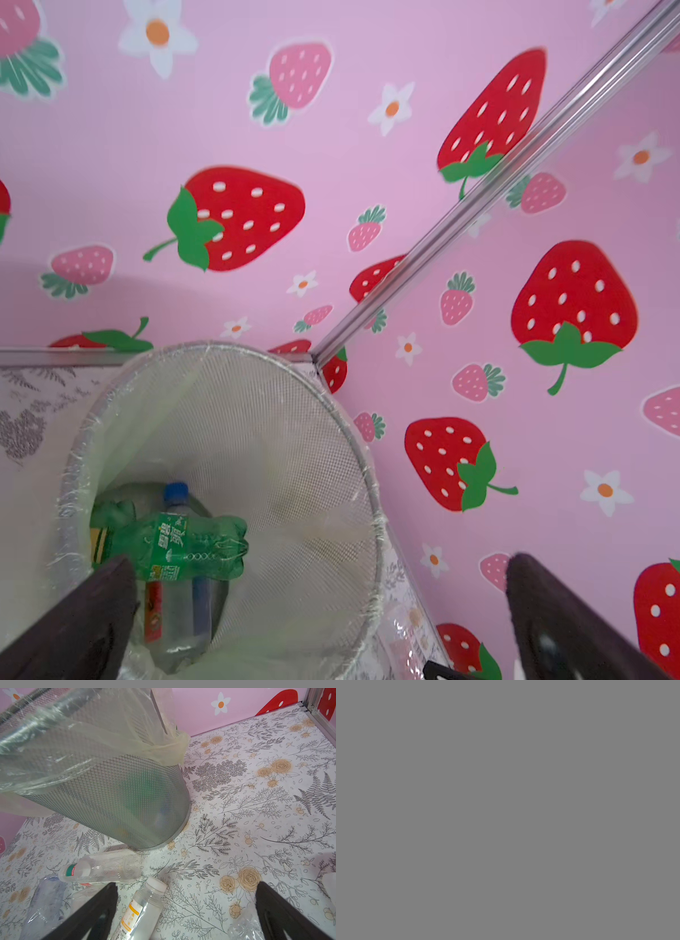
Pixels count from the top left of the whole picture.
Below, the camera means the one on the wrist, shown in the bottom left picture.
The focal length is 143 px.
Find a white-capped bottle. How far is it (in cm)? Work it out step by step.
Location: (145, 902)
Edge pixels: (128, 906), (157, 921)
Size in pixels = sqrt((157 - 128)^2 + (921 - 906)^2) = 33 px
Real size: about 5.6 cm
Distance = focal length * real size / size in pixels = 143 * 5.6 / 33 = 24.3 cm
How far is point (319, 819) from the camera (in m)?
0.27
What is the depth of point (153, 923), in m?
0.25
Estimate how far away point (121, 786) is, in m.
0.19
